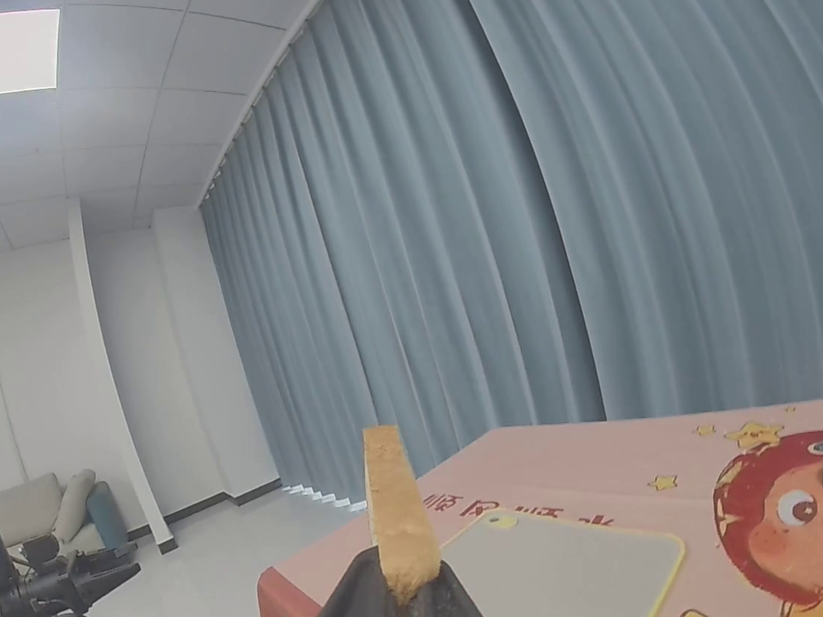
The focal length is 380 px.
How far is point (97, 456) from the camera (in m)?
2.727
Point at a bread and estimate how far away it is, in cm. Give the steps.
Location: (396, 513)
Edge pixels: (369, 522), (424, 506)
Span in the image = sqrt((424 - 369)^2 + (522 - 506)^2) = 57 px
Actual span: about 1.5 cm
Distance = focal length * actual span / span in the image = 380 * 1.5 / 57 = 10.0 cm
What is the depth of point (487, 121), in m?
1.168
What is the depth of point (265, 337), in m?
2.921
